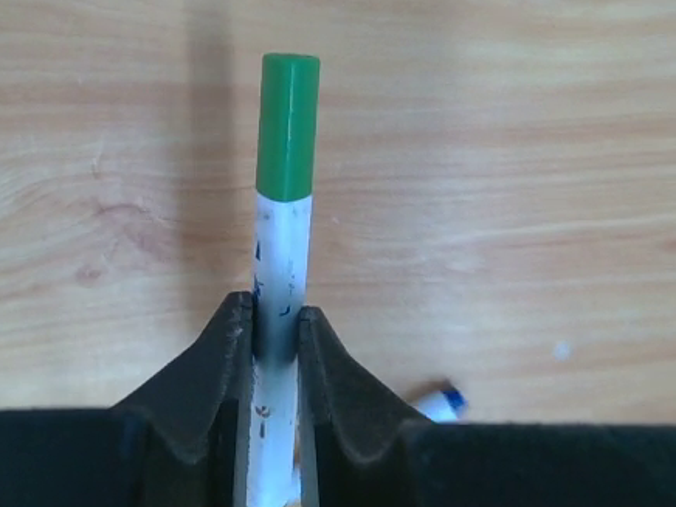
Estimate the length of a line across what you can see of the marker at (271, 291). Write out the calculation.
Real size ~ 1.2 cm
Edge pixels: (253, 290), (304, 293)
Size in pixels = sqrt((304 - 253)**2 + (293 - 290)**2) = 51 px
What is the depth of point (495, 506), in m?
0.031
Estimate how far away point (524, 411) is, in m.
0.207
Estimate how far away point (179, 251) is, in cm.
18.4
